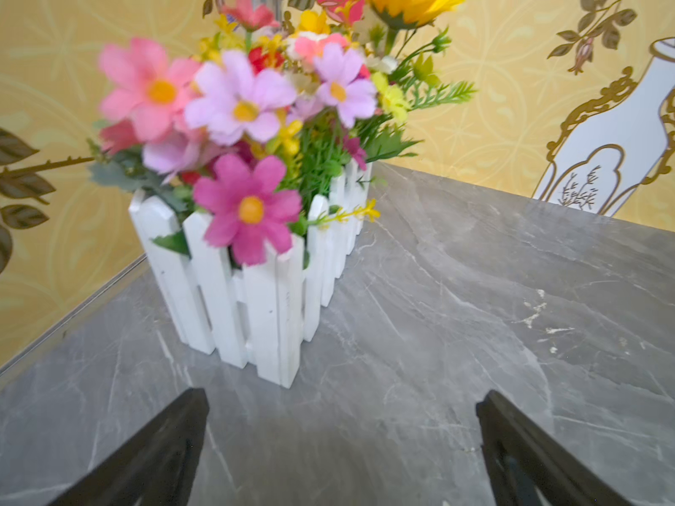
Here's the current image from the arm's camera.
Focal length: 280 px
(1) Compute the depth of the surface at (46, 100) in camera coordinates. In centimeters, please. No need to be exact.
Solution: 21 centimeters
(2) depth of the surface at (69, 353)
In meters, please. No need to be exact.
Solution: 0.20 meters
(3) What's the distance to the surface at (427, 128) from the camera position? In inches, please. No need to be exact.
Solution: 18 inches
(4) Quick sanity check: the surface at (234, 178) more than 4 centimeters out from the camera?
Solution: yes
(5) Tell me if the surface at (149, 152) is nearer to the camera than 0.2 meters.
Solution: yes
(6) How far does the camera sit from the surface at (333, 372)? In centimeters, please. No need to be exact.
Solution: 21 centimeters
